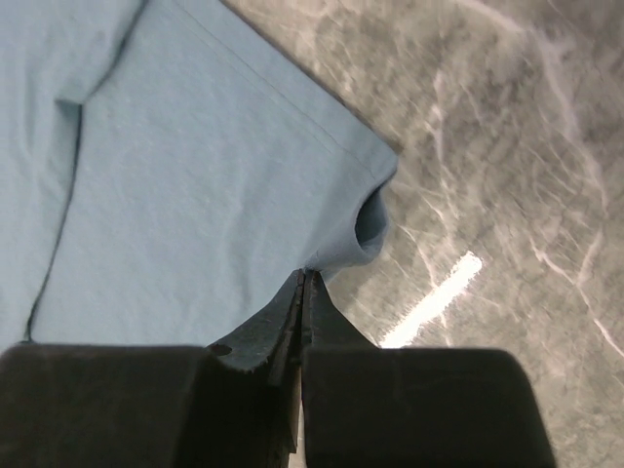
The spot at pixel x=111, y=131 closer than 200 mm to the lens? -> No.
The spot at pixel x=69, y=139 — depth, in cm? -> 27
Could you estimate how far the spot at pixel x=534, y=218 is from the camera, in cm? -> 19
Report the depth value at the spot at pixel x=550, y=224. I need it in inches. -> 7
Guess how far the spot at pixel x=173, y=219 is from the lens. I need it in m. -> 0.27
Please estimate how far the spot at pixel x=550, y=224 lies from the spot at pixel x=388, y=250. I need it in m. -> 0.08
